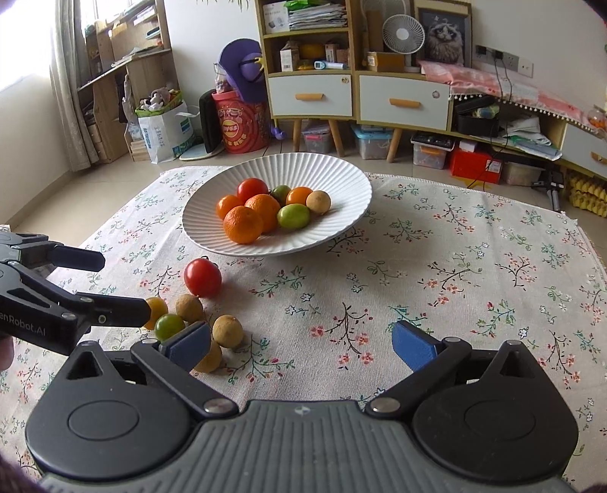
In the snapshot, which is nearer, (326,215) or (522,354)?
(522,354)

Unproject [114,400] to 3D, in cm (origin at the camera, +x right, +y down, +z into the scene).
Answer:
(-4.3, 3.3, 4.9)

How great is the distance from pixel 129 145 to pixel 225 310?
6.113 ft

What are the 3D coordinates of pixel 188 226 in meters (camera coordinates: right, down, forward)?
(-0.115, -0.032, 0.271)

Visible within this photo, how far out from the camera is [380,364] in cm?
18.8

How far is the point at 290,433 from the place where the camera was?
4.8cm

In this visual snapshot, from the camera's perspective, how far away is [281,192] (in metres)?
0.319

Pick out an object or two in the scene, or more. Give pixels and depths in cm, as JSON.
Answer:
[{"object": "green tomato", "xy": [169, 327], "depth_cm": 20.4}, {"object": "red tomato", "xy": [202, 277], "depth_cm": 23.3}, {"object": "white ribbed plate", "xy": [341, 189], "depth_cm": 30.9}]

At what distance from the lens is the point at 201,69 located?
4.257 ft

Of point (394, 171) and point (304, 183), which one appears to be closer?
point (304, 183)

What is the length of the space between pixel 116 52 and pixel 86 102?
475mm

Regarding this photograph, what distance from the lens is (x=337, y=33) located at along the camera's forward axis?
87.1 centimetres

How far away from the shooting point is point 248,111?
1217 mm

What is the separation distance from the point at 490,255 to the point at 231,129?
1.323 meters

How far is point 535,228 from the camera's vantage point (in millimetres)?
273

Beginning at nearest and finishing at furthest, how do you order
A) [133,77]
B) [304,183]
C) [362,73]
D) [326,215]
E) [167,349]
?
[167,349] < [326,215] < [304,183] < [362,73] < [133,77]

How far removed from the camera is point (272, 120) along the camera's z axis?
4.068 ft

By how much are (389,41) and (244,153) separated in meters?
0.880
